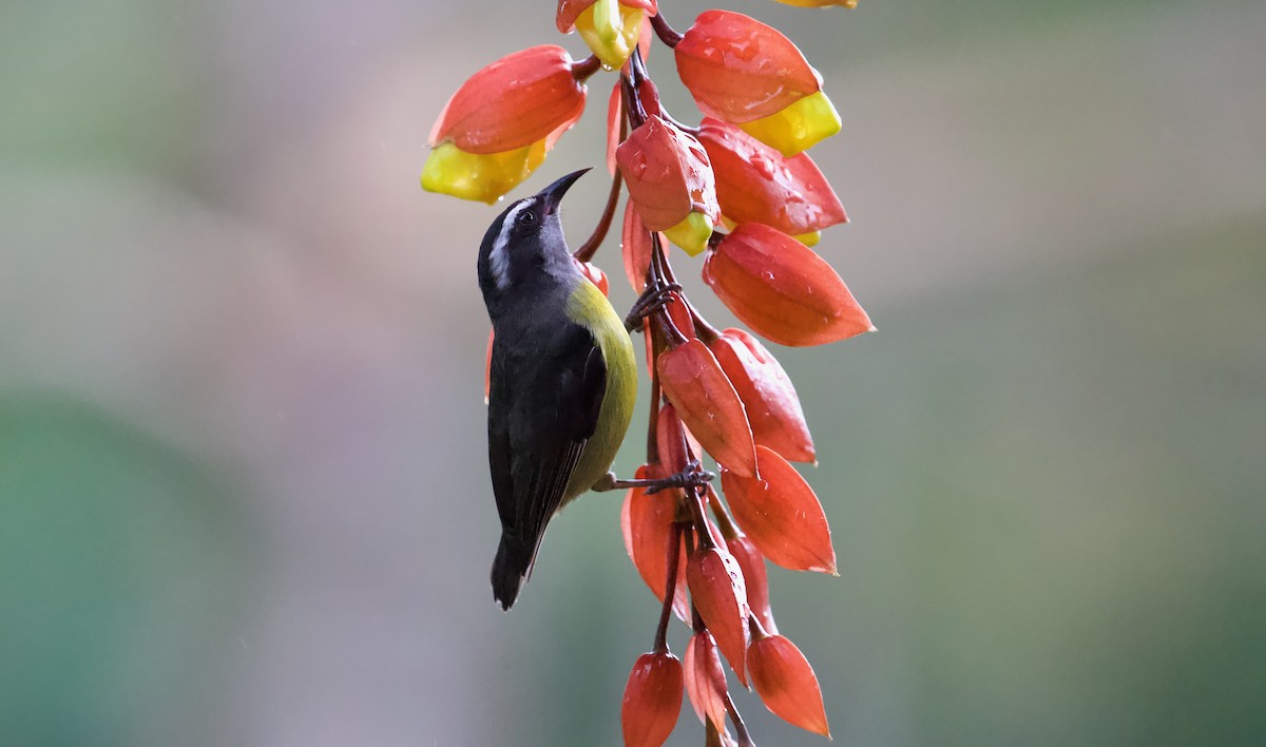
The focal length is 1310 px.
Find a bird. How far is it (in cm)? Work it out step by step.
Position in the image: (545, 378)
Edge pixels: (507, 609), (557, 179)
Apparent size = sqrt((557 - 507)**2 + (609 - 179)**2) = 433 px
Actual size ~ 11.5 cm
Distance from the camera = focal length * actual size / apparent size = 1310 * 11.5 / 433 = 34.8 cm
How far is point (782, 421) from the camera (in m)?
0.249
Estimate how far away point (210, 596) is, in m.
0.473
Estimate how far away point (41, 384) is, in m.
0.452
